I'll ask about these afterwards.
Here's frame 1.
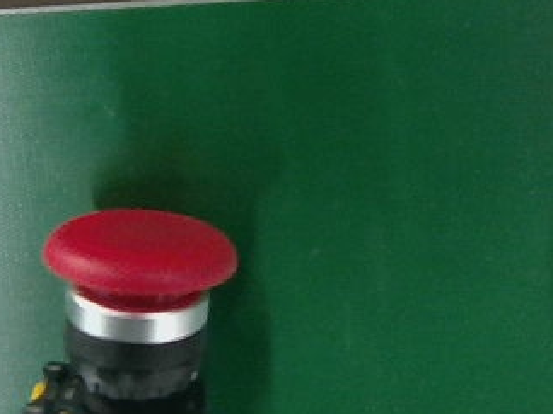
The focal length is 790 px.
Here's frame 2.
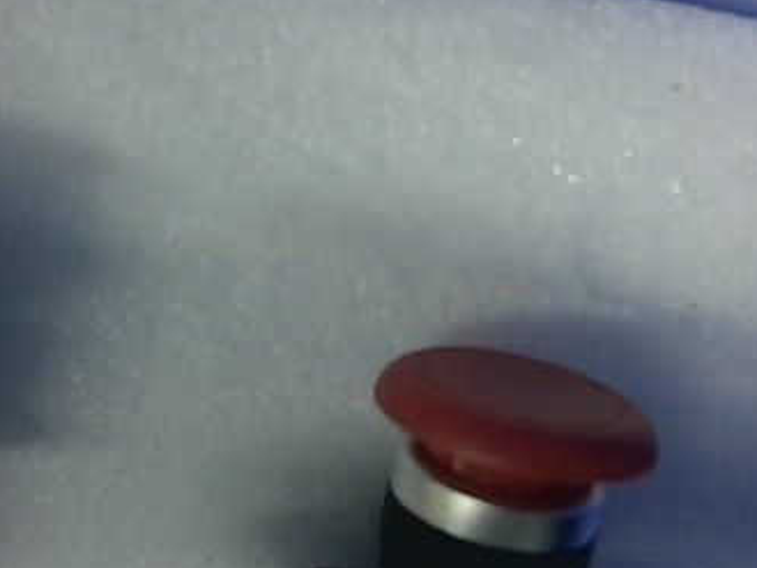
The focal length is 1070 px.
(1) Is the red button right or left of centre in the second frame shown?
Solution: Right
